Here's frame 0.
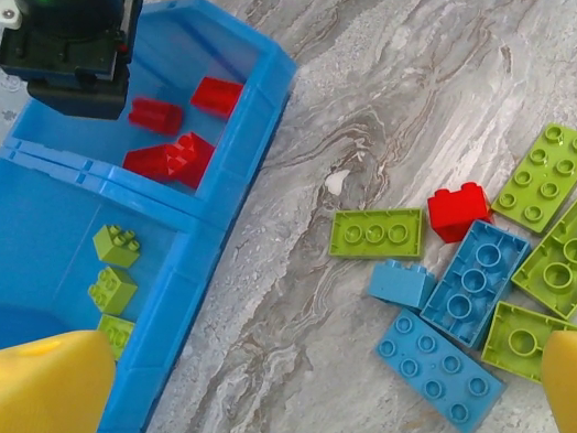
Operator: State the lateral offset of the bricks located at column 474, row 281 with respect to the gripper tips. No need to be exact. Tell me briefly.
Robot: Should be 8 cm to the right.
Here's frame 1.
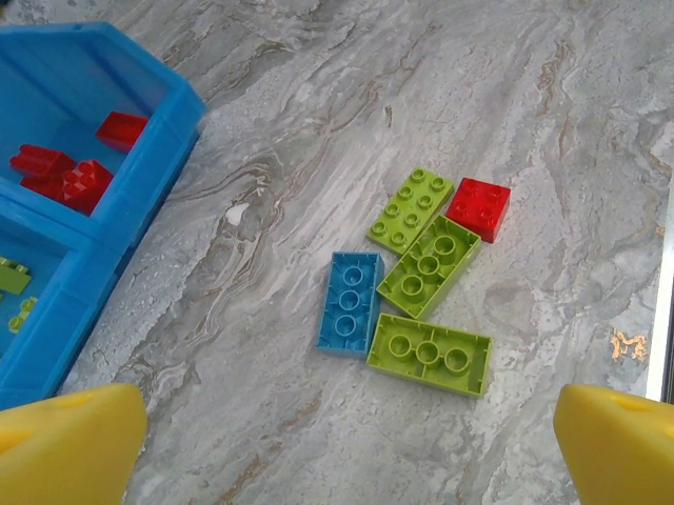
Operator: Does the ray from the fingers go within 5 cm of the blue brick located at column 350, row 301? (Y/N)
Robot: N
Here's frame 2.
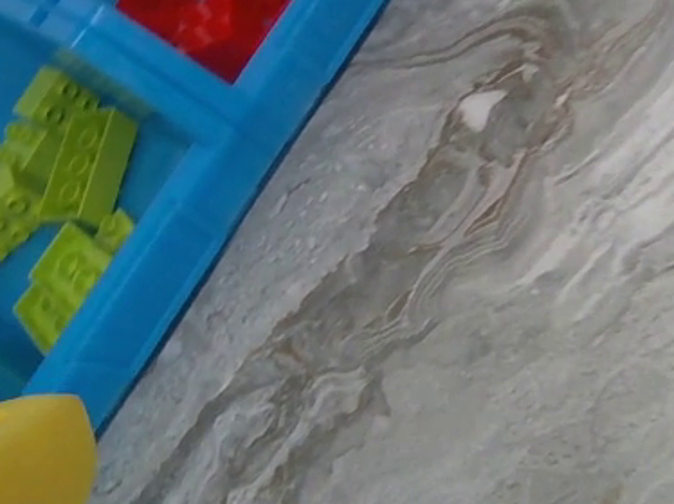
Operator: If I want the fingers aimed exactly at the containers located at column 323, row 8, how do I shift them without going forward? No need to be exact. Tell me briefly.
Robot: Move the gripper 5 cm to the left and 0 cm up.
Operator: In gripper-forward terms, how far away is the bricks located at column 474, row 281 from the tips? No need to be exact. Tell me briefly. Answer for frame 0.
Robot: 13 cm along the approach axis.
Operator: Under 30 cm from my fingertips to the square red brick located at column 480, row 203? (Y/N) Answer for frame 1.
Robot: Y
